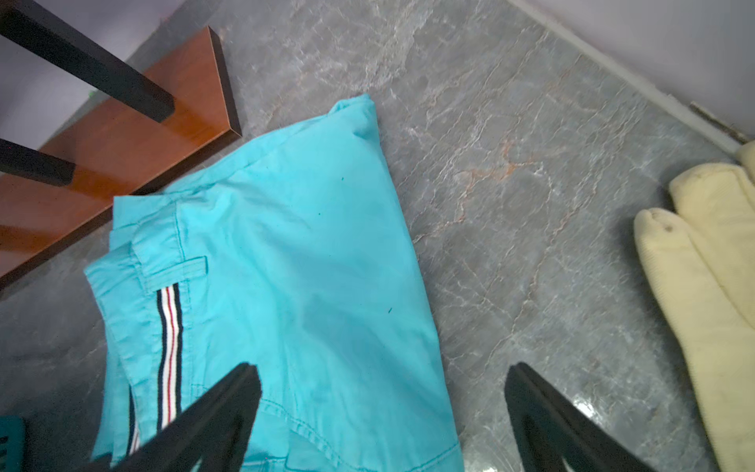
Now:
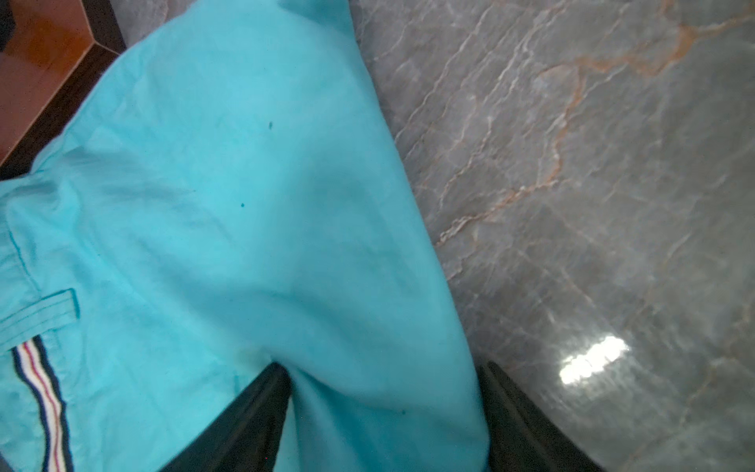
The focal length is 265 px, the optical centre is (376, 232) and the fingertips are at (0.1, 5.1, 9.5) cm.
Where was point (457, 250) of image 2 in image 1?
[417, 250]
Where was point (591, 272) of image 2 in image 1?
[476, 262]
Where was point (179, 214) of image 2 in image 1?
[284, 215]
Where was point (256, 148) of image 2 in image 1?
[331, 188]
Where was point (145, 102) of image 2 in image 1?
[273, 161]
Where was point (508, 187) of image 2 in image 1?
[441, 221]
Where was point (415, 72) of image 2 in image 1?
[402, 165]
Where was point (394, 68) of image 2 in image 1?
[393, 162]
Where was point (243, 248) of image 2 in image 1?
[316, 232]
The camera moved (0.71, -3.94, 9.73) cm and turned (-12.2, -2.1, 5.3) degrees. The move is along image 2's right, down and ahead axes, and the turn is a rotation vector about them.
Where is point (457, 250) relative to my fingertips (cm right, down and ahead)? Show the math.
Match in image 1: (417, 250)
Lens distortion: small
With the camera's turn undone = (417, 250) rotated by (12.2, 2.1, -5.3) degrees = (426, 189)
Parallax in y = 189 − 250 = -61 px
Pixels from centre = 189 − 232 = -43 px
Depth = (focal length × move down − pixels from centre × move ahead) ÷ parallax = (265 × (-3.94) − (-43) × 9.73) ÷ (-61) = (-1044.1 − (-418.39)) ÷ (-61) = -625.71 ÷ (-61) = 10.3 cm
Right of the camera = (x − centre x) × depth ÷ focal length = (457 − 376) × 10.3 ÷ 265 = 3.1 cm
Down from the camera = (y − centre y) × depth ÷ focal length = (250 − 232) × 10.3 ÷ 265 = 0.7 cm
Offset = (right, down, depth) − fingertips = (3.1, 0.7, 10.3) − (0.1, 5.1, 9.5) = (3.0, -4.4, 0.8) cm
Between the fingers? no
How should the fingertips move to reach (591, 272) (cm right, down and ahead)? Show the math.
Match in image 1: (476, 262)
Lens distortion: small
With the camera's turn undone = (476, 262) rotated by (12.2, 2.1, -5.3) degrees = (487, 195)
Parallax in x = 487 − 591 = -104 px
Pixels from centre = 487 − 376 = 111 px
Depth = (focal length × move right − pixels from centre × move ahead) ÷ parallax = (265 × 0.71 − 111 × 9.73) ÷ (-104) = (188.15 − 1080.03) ÷ (-104) = -891.88 ÷ (-104) = 8.6 cm
Right of the camera = (x − centre x) × depth ÷ focal length = (591 − 376) × 8.6 ÷ 265 = 7.0 cm
Down from the camera = (y − centre y) × depth ÷ focal length = (272 − 232) × 8.6 ÷ 265 = 1.3 cm
Offset = (right, down, depth) − fingertips = (7.0, 1.3, 8.6) − (0.1, 5.1, 9.5) = (6.9, -3.8, -0.9) cm
Between the fingers? no
